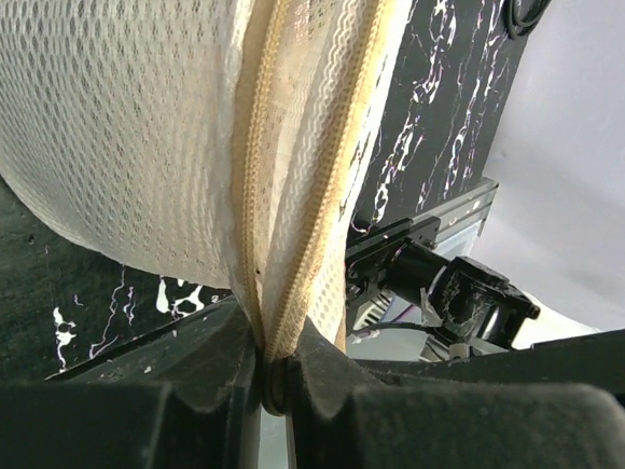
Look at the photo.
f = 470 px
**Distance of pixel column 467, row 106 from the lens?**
541 mm

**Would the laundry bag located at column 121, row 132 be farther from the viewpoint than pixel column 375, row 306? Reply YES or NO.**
NO

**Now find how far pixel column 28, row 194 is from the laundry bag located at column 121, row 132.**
77 mm

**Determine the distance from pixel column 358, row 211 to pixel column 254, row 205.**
333 mm

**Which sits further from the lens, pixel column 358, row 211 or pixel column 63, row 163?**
pixel column 358, row 211

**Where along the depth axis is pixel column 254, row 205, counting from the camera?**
117 mm

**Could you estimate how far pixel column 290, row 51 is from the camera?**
112 mm

